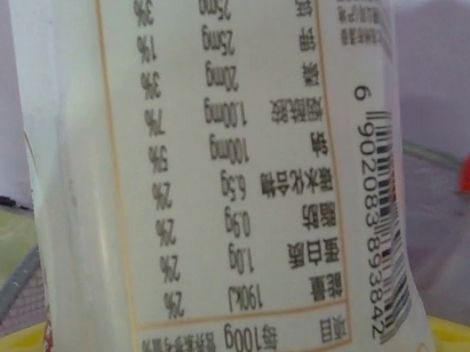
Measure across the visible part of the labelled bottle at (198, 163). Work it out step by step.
True size ≈ 5.6 cm
Opposite edges: (31, 179), (399, 146)
Size in pixels = √((399 − 31)² + (179 − 146)²) = 369 px
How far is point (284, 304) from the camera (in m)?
0.061
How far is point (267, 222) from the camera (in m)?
0.061
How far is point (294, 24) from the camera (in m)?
0.062
